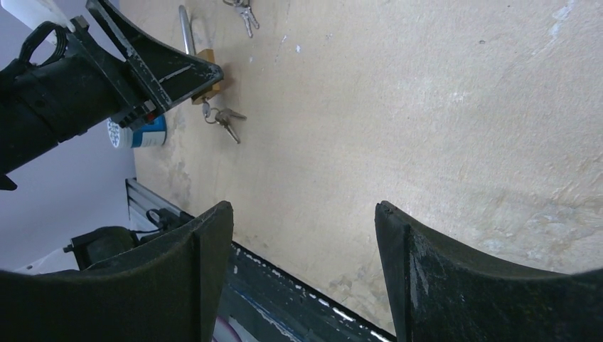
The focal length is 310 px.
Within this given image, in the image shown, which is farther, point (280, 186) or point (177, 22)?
point (177, 22)

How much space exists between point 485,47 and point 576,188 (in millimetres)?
91

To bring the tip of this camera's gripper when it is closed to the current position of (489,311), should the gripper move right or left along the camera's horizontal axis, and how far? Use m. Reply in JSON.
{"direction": "right", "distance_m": 0.036}

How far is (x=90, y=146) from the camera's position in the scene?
0.613 meters

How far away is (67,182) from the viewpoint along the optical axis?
60.1 centimetres

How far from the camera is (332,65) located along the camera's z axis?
0.255 metres

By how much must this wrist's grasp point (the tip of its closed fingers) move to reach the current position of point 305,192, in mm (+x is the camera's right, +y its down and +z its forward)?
(0, 1, 151)

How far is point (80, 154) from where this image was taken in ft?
1.989

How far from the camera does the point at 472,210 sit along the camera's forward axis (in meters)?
0.197

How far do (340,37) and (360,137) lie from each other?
8.1 centimetres

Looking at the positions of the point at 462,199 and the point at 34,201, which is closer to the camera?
the point at 462,199

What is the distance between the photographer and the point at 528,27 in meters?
0.162

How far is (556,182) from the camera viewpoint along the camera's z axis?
0.165 metres

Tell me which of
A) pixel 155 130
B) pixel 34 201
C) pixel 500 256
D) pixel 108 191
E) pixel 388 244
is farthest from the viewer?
pixel 108 191

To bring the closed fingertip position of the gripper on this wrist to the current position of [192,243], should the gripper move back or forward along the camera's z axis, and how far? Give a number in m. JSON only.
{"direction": "back", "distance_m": 0.052}

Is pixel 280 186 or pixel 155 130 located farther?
pixel 155 130

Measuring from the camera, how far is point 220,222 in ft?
0.414

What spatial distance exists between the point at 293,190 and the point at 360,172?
8.5cm

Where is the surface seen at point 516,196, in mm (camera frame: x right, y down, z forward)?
(122, 12, 179)

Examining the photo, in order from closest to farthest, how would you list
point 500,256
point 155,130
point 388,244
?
point 388,244
point 500,256
point 155,130

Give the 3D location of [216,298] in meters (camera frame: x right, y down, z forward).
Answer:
(-0.036, 0.049, 0.122)

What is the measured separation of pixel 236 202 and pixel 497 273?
35.1 cm

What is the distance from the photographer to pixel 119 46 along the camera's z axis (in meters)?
0.255

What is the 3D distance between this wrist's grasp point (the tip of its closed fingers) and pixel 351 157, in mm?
117

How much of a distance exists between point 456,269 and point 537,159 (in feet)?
0.453

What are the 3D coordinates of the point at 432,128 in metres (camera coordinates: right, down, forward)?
(0.084, -0.032, 0.206)

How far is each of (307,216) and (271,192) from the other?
0.055m
